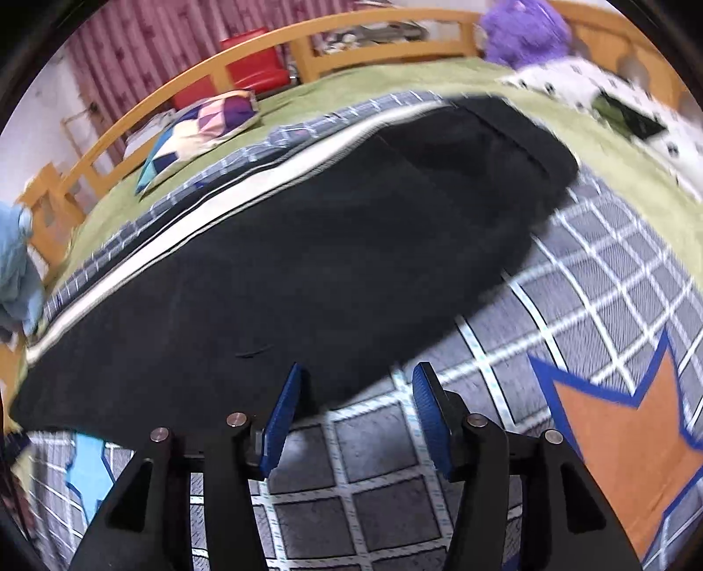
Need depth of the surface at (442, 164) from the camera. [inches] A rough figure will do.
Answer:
About 8 inches.
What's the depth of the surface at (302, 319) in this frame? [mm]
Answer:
About 153 millimeters.
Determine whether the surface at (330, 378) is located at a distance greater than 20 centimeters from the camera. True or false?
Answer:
False.
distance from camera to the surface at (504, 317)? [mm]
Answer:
About 138 millimeters.
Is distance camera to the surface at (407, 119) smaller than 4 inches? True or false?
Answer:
False.
